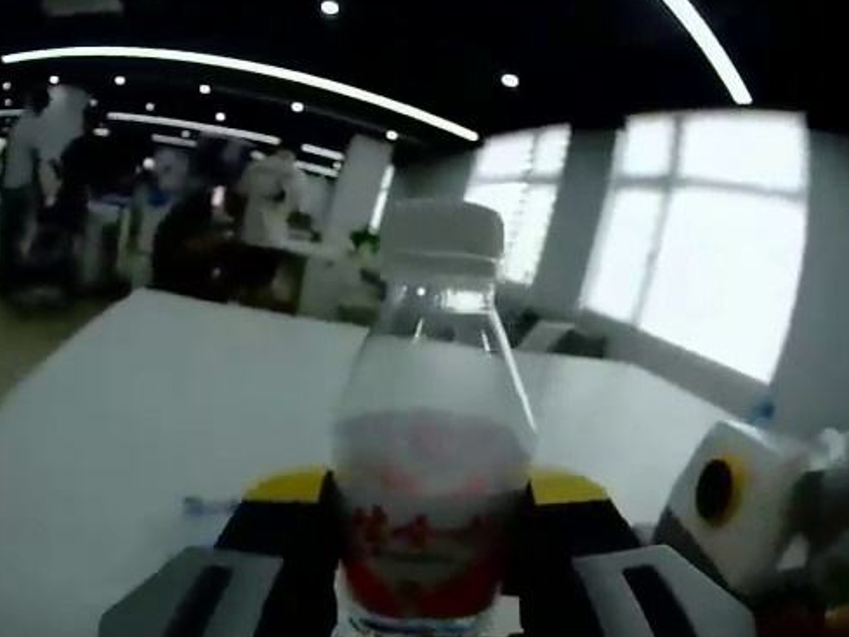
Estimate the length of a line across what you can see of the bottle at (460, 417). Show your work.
Actual span ≈ 4.7 cm
Endpoints: (339, 417), (530, 417)
Apparent span = 530 - 339 = 191 px
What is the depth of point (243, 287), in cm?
245.1
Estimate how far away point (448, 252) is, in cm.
8.9
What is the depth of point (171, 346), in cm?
62.9
